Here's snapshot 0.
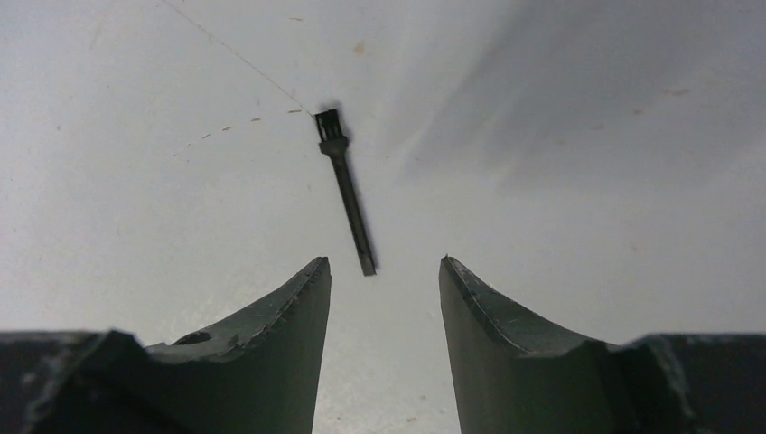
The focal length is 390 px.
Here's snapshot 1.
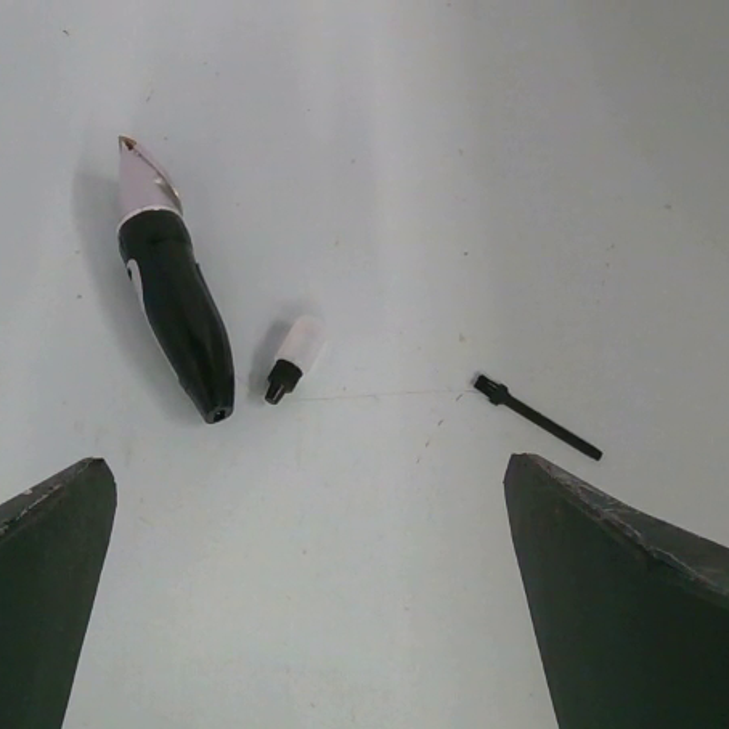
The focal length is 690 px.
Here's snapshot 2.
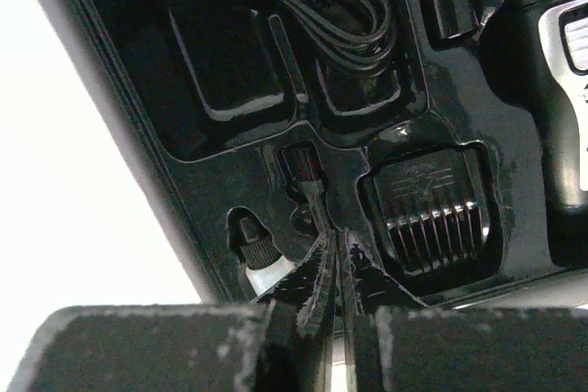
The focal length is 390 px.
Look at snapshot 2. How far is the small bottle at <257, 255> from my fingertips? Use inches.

About 1.5 inches.

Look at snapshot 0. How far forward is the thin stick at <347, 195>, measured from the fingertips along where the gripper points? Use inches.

Roughly 1.6 inches ahead of the tips.

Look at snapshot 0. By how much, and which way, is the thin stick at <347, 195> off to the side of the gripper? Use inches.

0.7 inches to the left, approximately.

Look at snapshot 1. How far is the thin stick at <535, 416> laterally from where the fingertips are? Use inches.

Just about 5.0 inches to the right.

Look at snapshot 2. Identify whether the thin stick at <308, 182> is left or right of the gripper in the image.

For the thin stick at <308, 182>, it's left.

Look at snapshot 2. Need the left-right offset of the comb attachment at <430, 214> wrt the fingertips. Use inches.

Roughly 1.5 inches to the right for the comb attachment at <430, 214>.

